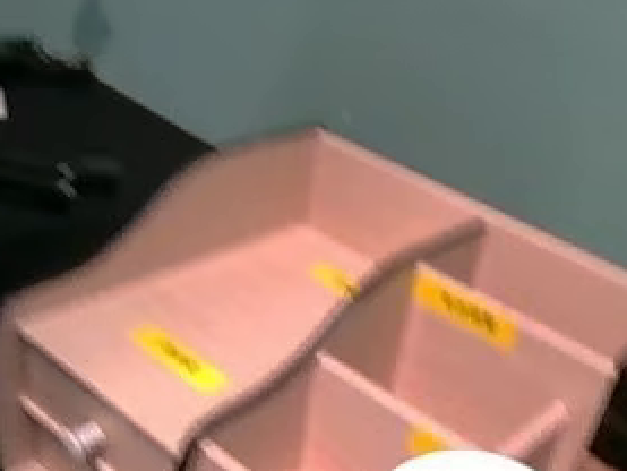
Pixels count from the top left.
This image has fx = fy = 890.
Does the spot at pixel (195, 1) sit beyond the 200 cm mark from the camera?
no
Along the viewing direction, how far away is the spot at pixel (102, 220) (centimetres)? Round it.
approx. 64 cm
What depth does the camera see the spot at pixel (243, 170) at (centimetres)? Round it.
approx. 43 cm
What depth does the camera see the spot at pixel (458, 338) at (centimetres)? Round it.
approx. 36 cm
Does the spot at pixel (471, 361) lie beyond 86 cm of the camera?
no
